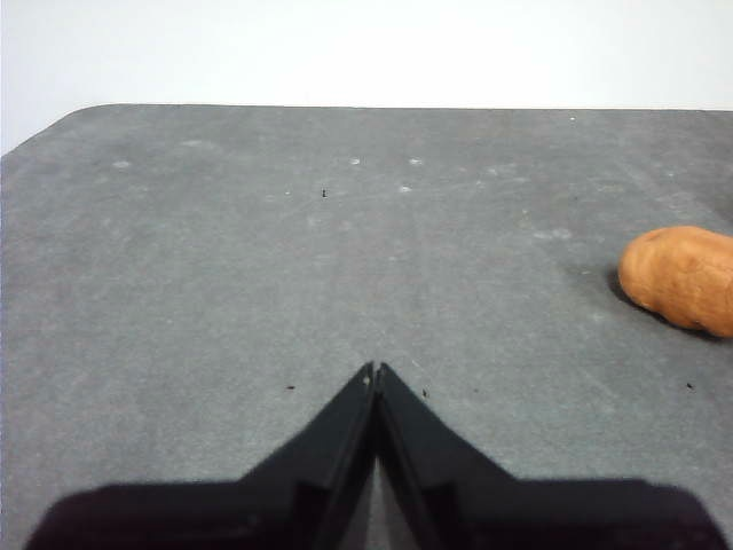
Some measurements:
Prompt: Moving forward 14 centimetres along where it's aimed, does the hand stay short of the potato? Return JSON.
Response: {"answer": true}

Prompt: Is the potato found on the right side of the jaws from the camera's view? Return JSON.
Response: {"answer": true}

